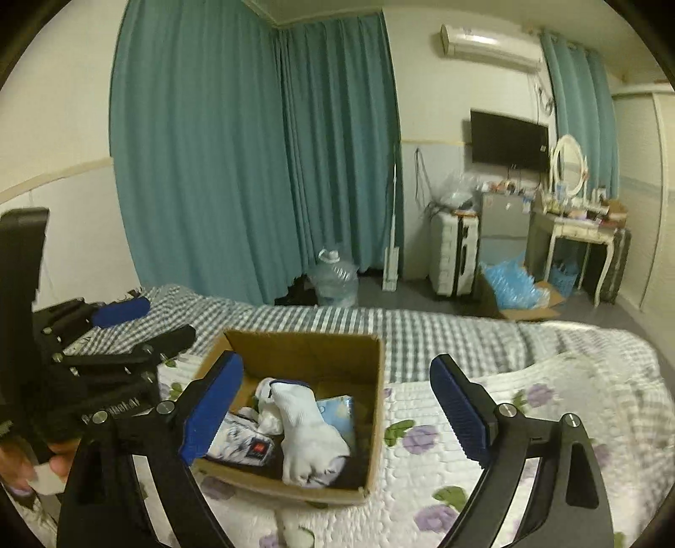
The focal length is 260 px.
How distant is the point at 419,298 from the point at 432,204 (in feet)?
2.436

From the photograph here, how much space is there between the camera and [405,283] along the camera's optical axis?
2.109 m

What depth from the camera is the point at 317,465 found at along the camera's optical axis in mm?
188

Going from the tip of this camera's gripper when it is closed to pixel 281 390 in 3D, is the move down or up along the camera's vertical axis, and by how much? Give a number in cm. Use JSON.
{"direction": "down", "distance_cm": 8.3}

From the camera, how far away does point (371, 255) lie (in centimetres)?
224.8

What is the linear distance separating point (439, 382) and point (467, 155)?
2.083 m

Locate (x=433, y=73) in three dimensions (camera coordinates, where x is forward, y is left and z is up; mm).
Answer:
(1422, -752, 1632)

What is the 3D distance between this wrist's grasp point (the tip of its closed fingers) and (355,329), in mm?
360

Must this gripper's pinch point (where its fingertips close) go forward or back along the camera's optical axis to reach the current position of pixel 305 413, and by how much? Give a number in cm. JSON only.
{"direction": "forward", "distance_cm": 11.9}

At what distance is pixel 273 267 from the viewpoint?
1818 mm

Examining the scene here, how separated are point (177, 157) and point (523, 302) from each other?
1.893 meters

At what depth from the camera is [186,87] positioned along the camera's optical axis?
800 millimetres

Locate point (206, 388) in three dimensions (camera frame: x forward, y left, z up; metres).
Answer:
(0.083, 0.049, -0.040)

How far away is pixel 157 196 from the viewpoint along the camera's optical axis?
0.823 metres

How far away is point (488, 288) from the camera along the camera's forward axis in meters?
1.377

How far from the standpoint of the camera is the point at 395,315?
504 mm

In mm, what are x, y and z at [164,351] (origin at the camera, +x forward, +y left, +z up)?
(135, 109, -44)

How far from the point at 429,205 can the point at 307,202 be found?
1006 millimetres

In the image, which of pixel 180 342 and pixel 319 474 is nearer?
pixel 180 342

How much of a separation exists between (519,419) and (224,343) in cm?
34.7

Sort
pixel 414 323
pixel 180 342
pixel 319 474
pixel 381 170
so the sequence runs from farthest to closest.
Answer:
pixel 381 170
pixel 414 323
pixel 319 474
pixel 180 342

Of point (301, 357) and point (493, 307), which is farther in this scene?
point (493, 307)

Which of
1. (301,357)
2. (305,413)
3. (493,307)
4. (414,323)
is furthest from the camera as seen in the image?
(493,307)

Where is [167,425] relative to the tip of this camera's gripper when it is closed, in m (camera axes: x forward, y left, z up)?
(-0.067, 0.057, -0.010)

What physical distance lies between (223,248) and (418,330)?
45.43 inches

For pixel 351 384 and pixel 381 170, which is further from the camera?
pixel 381 170

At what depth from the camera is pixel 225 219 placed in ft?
4.203
